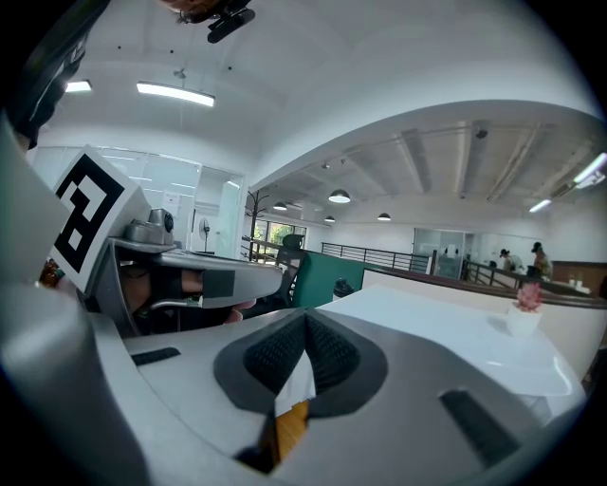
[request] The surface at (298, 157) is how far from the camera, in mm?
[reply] I'd say 1713 mm.
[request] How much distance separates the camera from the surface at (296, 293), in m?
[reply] 1.386 m, roughly.
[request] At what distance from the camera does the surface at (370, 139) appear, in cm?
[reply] The depth is 114.4 cm.
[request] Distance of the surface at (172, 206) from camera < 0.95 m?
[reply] no
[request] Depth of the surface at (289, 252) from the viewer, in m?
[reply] Maybe 1.512 m.
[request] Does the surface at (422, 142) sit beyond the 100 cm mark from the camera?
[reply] yes
